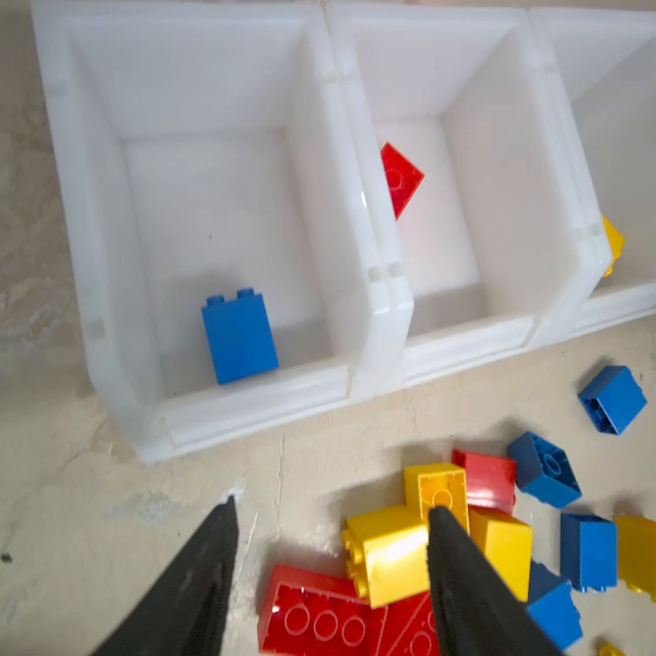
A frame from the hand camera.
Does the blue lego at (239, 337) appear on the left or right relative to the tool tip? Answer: left
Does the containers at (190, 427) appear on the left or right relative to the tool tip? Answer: left
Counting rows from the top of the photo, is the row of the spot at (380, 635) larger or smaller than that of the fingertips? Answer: larger
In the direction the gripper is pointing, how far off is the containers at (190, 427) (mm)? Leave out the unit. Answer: 73
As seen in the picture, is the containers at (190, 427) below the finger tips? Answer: no
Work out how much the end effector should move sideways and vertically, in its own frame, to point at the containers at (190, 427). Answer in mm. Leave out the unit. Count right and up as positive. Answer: [-65, -33]
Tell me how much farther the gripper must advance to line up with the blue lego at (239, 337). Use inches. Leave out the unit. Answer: 4.1
